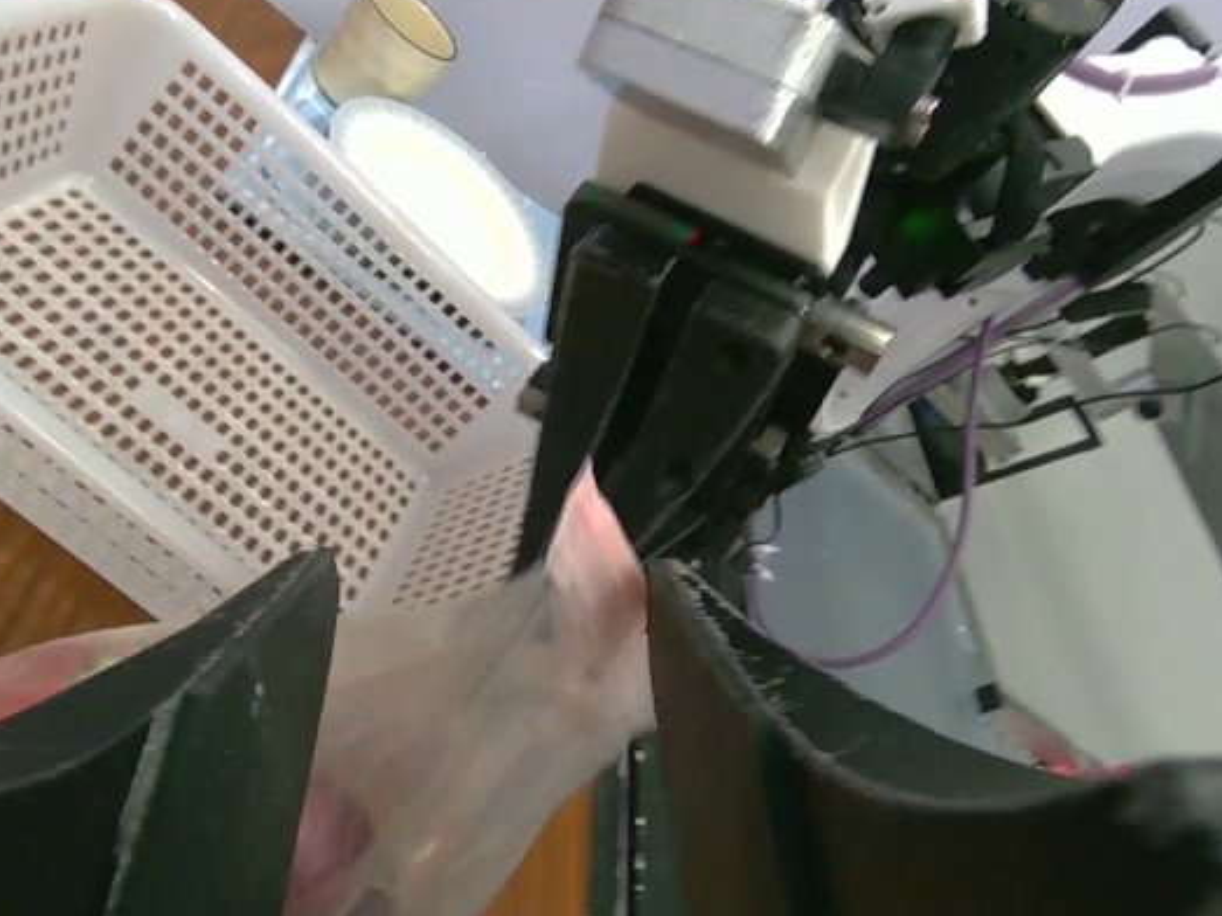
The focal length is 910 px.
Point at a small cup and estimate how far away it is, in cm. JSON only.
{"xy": [391, 45], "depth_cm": 70.4}
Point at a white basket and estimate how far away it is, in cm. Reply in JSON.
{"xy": [209, 379], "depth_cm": 48.8}
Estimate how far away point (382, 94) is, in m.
0.729
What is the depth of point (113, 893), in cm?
7.2
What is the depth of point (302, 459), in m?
0.503
